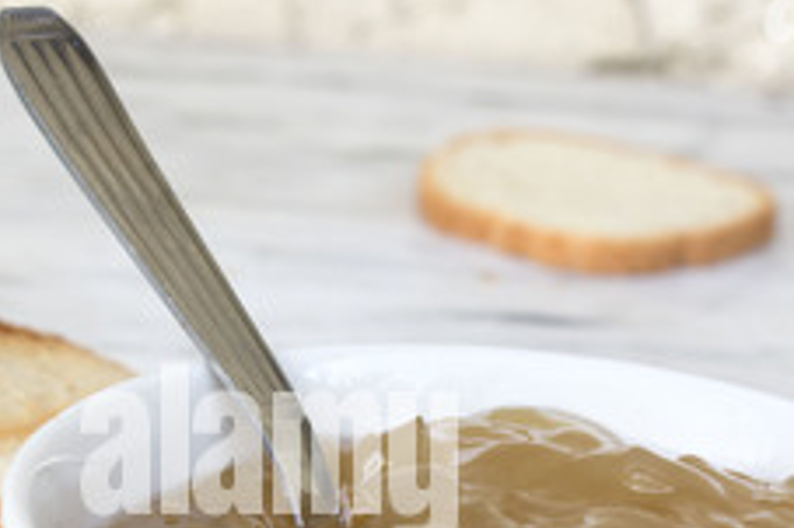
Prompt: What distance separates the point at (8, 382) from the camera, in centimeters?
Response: Maybe 49.2 cm.

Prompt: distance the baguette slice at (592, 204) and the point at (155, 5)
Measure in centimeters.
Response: I get 24.5 cm.

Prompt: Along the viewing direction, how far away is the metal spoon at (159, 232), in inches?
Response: 16.4 in from the camera.

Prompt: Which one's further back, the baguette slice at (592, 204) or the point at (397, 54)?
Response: The point at (397, 54) is deeper.

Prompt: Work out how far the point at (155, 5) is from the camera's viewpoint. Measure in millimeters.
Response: It's about 867 mm away.

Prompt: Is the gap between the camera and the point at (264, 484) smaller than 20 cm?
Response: No

